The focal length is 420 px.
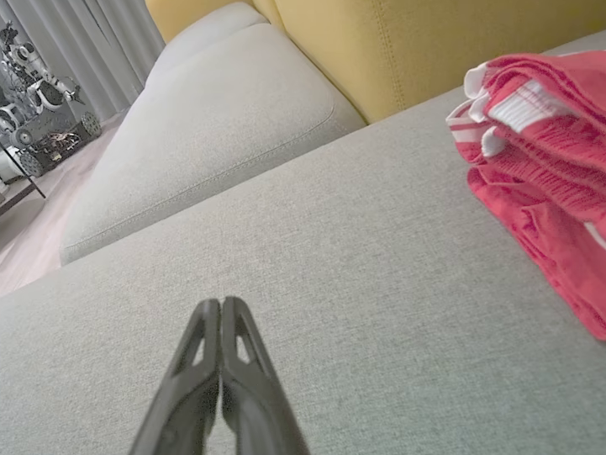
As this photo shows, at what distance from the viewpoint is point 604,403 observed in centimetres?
17.5

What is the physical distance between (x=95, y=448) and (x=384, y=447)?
17.2 centimetres

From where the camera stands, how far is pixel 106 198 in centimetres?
68.2

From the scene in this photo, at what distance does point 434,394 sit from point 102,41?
3899 mm

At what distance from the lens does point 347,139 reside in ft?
1.505

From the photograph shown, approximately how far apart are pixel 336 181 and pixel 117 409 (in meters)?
0.252

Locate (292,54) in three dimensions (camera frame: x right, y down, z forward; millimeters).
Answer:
(-29, -377, 971)

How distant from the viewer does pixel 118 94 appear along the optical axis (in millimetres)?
3527

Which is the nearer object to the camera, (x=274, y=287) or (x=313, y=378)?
(x=313, y=378)

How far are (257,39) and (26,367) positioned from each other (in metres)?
1.115

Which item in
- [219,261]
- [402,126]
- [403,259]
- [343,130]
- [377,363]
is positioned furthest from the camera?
[343,130]

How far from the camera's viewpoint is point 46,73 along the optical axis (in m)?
2.966

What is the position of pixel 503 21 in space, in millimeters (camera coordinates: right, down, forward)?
(216, -224, 530)

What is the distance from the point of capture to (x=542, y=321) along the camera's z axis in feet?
0.687

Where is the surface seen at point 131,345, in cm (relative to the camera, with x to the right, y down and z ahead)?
(-12.7, 8.8, 28.7)

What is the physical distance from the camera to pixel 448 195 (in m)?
0.303

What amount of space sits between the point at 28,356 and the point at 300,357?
0.880 ft

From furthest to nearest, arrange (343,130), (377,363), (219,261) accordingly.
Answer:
(343,130) > (219,261) > (377,363)

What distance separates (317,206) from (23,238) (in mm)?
2111

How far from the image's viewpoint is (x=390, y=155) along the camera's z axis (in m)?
0.379

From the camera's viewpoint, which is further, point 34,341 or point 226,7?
point 226,7

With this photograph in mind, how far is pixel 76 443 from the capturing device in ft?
0.759

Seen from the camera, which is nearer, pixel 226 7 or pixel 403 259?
pixel 403 259
